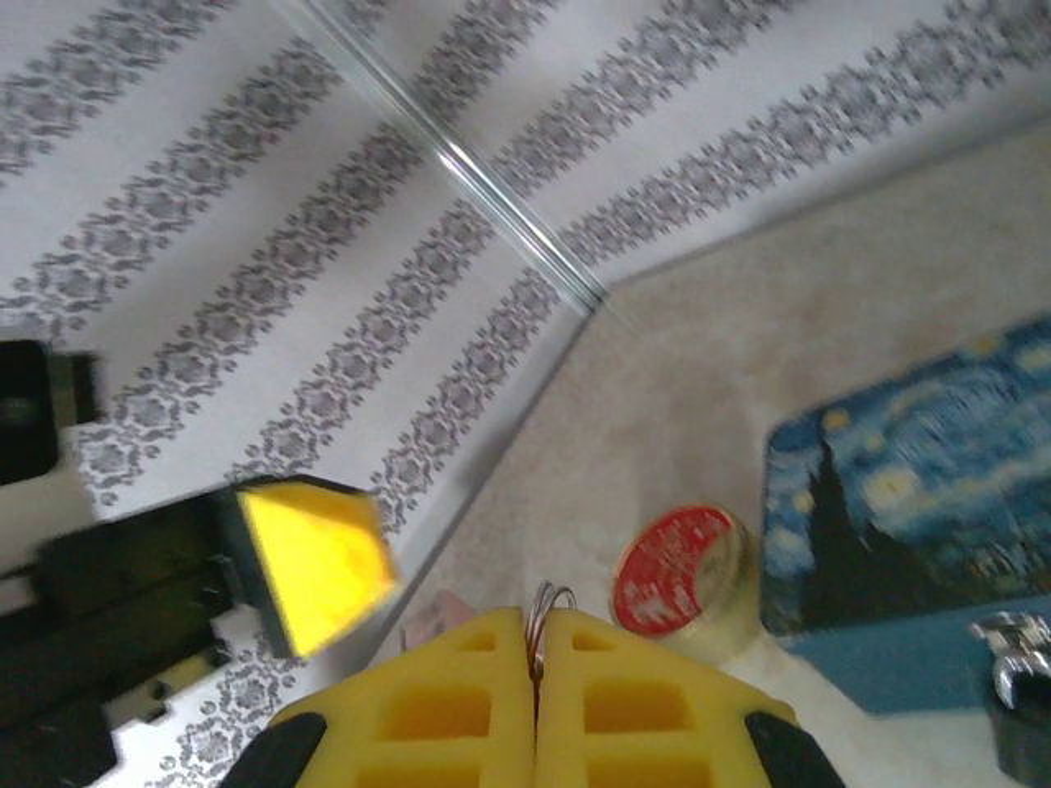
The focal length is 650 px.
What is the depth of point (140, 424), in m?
0.67
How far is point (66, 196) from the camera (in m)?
0.65
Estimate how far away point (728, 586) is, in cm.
34.8
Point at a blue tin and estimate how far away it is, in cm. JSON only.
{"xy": [907, 513], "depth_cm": 25.6}
